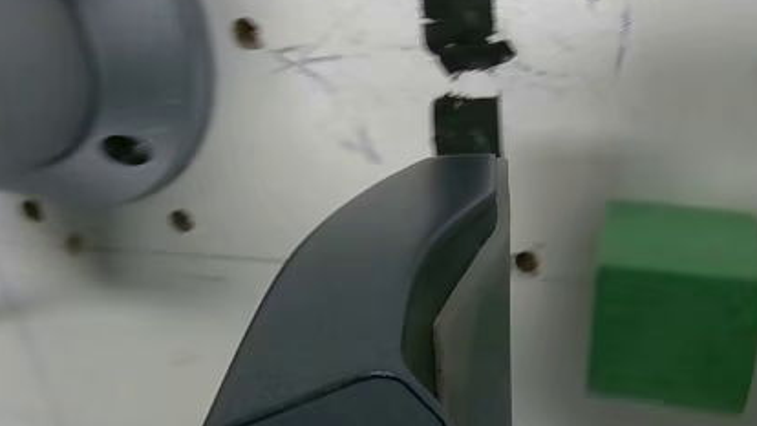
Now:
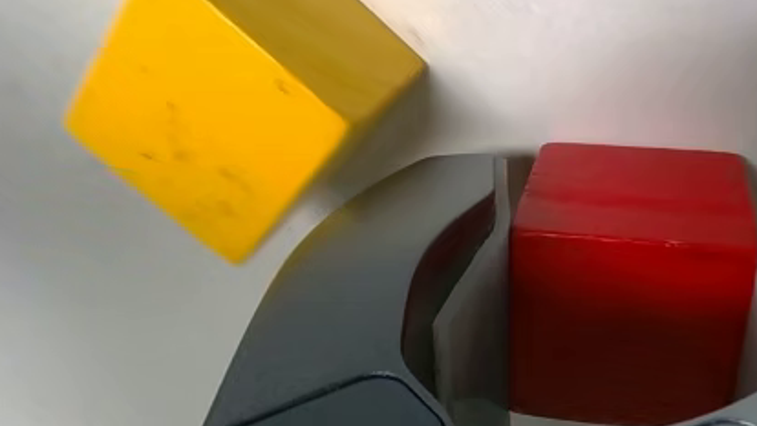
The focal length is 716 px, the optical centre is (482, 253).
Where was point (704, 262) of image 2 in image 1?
moved
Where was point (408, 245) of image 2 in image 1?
moved
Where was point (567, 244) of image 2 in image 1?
moved
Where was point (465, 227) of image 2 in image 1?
on the gripper
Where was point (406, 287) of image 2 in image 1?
on the gripper
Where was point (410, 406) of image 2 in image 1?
on the gripper
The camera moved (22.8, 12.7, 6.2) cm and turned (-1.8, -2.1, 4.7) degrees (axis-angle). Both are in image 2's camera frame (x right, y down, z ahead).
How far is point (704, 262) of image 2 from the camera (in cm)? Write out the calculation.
In image 1: it moved, so can't triangulate
Depth by eye ≈ 10.4 cm
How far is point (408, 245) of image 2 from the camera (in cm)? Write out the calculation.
In image 1: it moved, so can't triangulate
Depth by eye ≈ 9.6 cm
